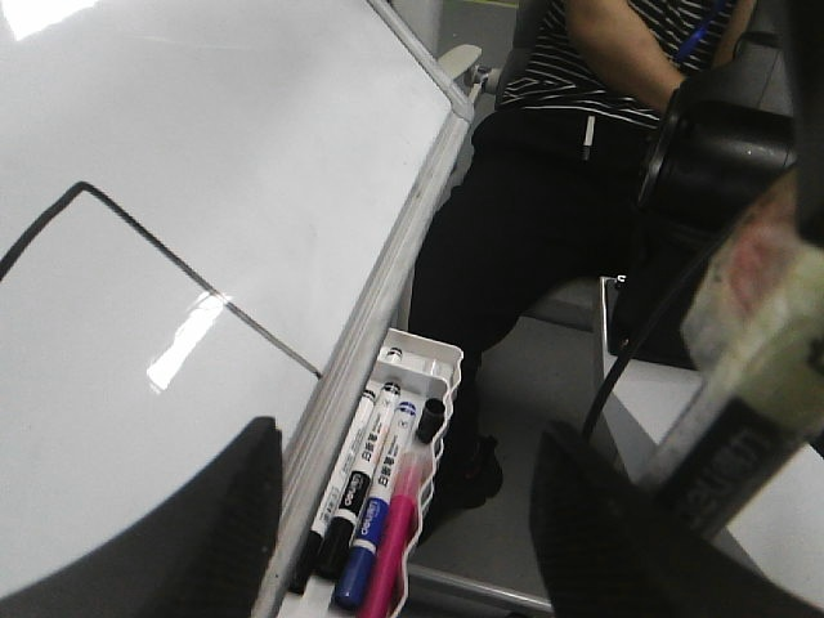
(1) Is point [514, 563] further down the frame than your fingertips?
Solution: yes
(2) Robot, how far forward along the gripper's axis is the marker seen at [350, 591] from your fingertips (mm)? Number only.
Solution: 186
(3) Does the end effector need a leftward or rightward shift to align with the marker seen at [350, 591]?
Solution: left
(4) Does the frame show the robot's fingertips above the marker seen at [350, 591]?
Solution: yes
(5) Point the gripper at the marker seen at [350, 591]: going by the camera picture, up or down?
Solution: down
